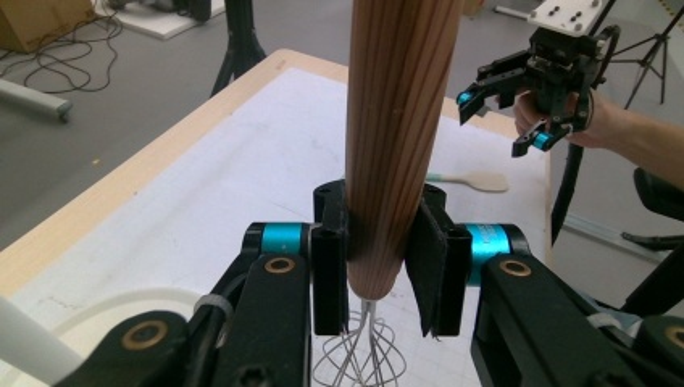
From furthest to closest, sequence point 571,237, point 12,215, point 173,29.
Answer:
point 173,29 > point 571,237 > point 12,215

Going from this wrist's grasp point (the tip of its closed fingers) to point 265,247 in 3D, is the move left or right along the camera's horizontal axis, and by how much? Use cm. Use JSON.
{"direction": "left", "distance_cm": 2.8}

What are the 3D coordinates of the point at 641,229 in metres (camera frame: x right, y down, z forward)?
(1.209, 0.150, 1.403)

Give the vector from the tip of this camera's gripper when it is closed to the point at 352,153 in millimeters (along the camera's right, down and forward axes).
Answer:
(-7, -17, -31)

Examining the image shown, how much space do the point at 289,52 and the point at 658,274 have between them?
30.87 inches

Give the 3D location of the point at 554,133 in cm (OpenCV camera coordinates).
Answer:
(20.2, -5.7, 33.2)

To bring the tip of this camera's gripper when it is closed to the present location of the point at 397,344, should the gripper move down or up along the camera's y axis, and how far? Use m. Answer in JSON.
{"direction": "down", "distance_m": 0.143}

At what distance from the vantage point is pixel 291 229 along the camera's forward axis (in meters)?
0.086

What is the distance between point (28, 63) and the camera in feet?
5.622

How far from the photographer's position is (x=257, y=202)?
45.1 cm

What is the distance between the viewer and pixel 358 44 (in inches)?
2.64

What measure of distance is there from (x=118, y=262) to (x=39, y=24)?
2.167 meters

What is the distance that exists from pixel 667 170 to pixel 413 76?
53.7 centimetres

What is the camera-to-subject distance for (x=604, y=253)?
1.304 metres

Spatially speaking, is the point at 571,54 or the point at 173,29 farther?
the point at 173,29

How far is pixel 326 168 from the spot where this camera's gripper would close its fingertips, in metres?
0.398

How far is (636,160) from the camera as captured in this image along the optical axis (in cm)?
43.7

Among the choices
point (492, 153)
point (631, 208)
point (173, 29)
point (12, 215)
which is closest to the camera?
point (492, 153)

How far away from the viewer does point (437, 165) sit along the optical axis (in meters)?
0.542

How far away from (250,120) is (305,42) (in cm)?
184.3

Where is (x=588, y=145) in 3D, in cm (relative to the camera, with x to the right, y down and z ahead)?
(30.5, -5.8, 43.2)

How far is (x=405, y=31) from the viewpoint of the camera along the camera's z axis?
6.1cm

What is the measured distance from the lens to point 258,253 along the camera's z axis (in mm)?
83

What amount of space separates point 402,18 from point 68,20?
2.614 m

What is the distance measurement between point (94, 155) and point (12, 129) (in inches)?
14.90

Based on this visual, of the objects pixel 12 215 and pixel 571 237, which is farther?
pixel 571 237

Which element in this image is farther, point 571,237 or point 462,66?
point 462,66
